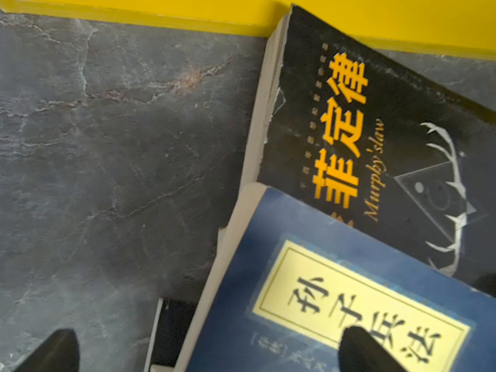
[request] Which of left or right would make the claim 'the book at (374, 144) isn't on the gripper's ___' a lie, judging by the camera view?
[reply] Right
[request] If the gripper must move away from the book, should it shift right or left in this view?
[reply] Left
